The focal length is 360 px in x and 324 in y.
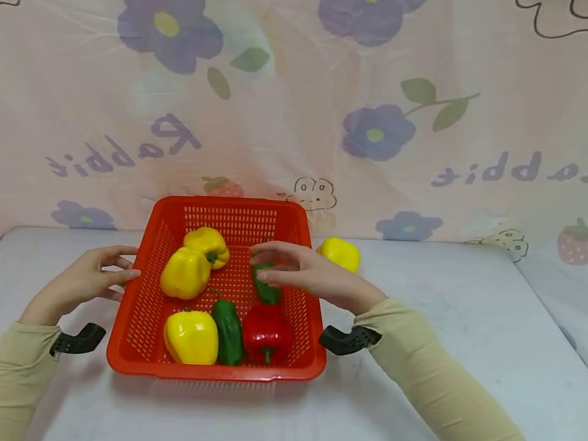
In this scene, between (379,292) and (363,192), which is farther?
(363,192)

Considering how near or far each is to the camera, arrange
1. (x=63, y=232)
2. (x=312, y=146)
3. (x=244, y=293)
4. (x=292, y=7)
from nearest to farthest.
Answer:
1. (x=292, y=7)
2. (x=312, y=146)
3. (x=244, y=293)
4. (x=63, y=232)

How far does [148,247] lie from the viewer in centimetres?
54.2

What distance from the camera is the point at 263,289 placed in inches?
23.01

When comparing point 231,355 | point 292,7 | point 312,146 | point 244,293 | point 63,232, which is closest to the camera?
point 292,7

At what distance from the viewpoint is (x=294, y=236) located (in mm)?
629

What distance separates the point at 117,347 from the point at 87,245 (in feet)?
1.278

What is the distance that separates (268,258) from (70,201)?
1.271 feet

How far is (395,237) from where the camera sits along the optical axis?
75.7 cm

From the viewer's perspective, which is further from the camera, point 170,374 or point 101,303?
point 101,303

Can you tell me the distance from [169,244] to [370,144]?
0.378m

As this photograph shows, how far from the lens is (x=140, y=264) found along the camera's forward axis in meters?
0.513

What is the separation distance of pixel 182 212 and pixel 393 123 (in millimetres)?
382

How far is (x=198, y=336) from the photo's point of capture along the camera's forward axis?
48.1 centimetres

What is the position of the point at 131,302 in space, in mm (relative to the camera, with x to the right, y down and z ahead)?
(-218, 122, 462)

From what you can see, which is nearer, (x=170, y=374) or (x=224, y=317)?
(x=170, y=374)

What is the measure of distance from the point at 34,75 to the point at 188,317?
39.0 cm

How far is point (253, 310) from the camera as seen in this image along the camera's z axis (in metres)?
0.515

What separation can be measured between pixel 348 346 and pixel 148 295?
29.9 cm

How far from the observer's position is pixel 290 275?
43.9 cm

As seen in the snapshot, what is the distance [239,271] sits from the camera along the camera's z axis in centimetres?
63.8

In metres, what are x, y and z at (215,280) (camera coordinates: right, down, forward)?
(-0.139, 0.118, 0.631)

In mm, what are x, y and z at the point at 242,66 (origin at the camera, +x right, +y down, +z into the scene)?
(-63, -207, 437)
